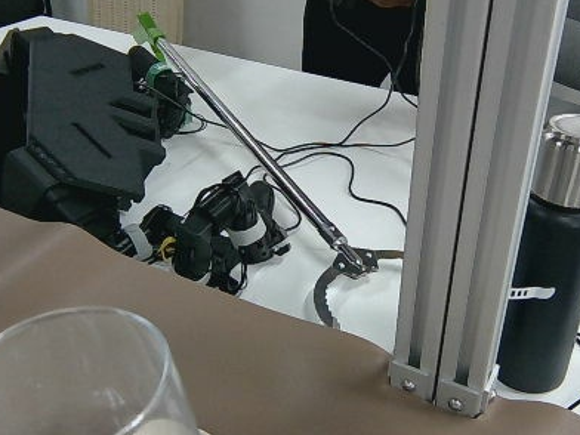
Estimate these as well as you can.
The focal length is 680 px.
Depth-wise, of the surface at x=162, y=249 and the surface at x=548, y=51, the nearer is the surface at x=548, y=51.
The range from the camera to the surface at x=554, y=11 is 296 millimetres.
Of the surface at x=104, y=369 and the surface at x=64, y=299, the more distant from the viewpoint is the surface at x=64, y=299.
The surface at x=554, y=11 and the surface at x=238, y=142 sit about 740 millimetres from each other.
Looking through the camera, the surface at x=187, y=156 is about 973 millimetres away.
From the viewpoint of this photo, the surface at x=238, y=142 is 1010 millimetres away.
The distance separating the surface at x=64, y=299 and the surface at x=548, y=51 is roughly 408 millimetres.
